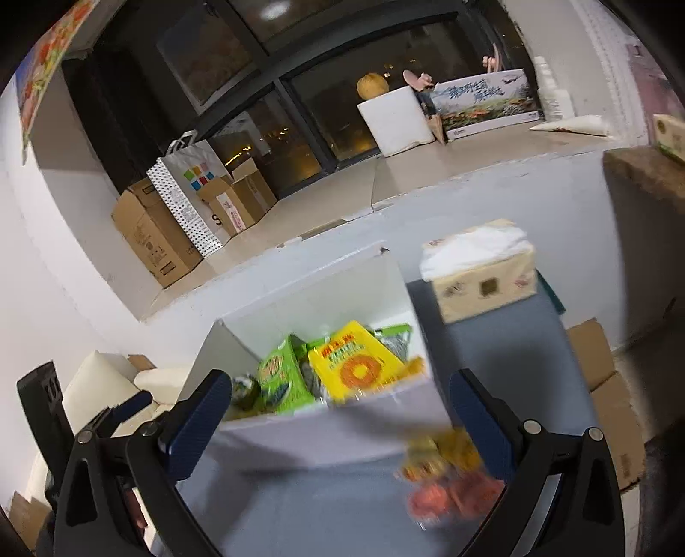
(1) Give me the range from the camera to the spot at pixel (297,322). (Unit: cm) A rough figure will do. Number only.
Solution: 38
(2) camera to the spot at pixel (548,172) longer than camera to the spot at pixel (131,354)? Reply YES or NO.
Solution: NO
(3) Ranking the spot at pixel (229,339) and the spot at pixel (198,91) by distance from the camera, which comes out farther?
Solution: spot at pixel (198,91)
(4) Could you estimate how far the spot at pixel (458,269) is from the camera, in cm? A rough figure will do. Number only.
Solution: 27
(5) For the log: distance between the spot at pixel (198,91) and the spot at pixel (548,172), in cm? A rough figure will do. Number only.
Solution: 124
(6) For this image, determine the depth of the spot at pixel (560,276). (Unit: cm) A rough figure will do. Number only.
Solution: 40
